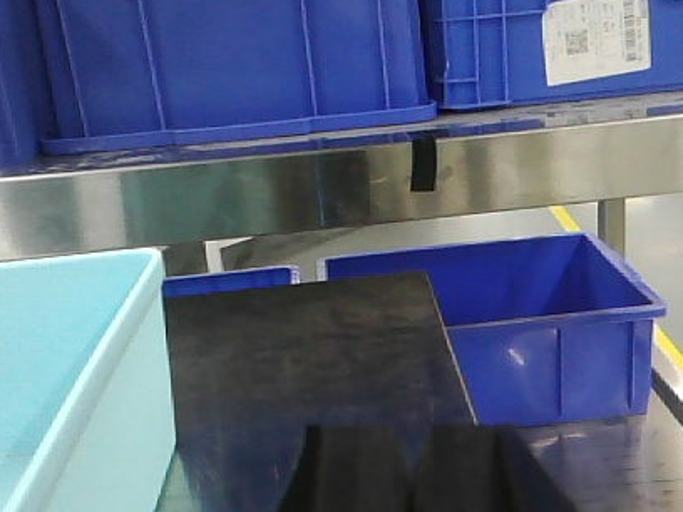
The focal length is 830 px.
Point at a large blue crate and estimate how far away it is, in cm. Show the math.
Position in the image: (184, 40)
Endpoints: (46, 51), (418, 20)
Apparent size = √((418 - 46)² + (51 - 20)²) = 373 px
True size ≈ 32.6 cm
Depth = focal length · true size / apparent size = 830 · 32.6 / 373 = 72.5 cm
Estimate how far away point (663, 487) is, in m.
1.00
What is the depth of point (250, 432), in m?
0.43
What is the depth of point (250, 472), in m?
0.40
